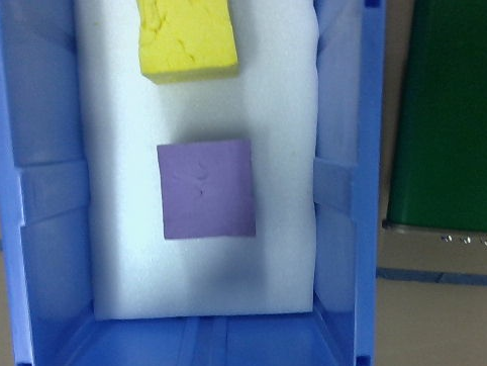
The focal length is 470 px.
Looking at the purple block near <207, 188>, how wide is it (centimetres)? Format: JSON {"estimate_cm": 5.8}
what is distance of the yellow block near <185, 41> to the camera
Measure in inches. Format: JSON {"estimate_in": 11.1}
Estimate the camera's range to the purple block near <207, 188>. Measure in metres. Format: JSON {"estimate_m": 0.297}
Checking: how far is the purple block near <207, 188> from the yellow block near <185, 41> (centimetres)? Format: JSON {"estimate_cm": 8.8}
